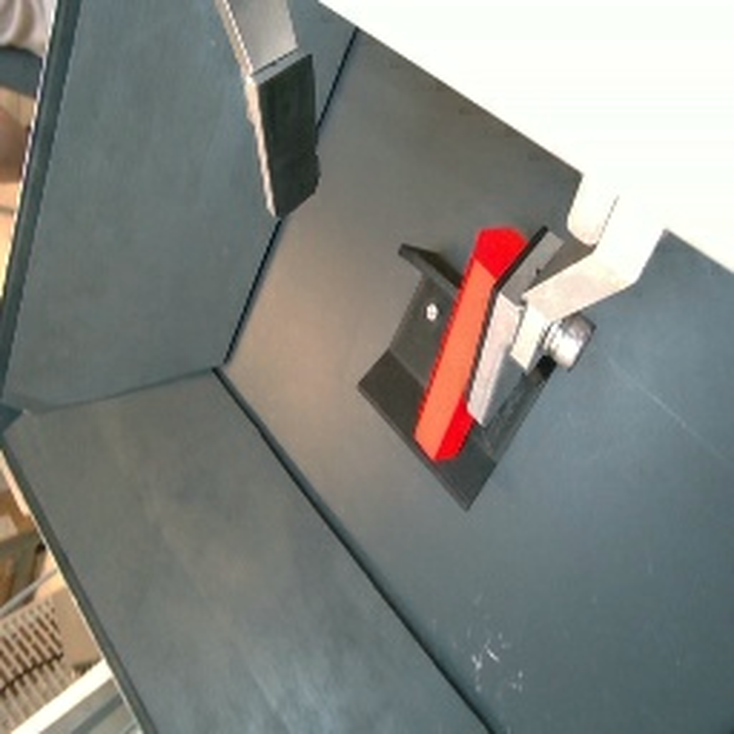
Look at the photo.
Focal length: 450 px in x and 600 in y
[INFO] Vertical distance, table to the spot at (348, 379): 0mm
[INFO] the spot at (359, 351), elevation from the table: 0mm
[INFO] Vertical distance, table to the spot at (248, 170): 36mm
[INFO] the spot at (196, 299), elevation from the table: 38mm
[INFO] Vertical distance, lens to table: 371mm
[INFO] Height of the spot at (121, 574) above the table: 123mm
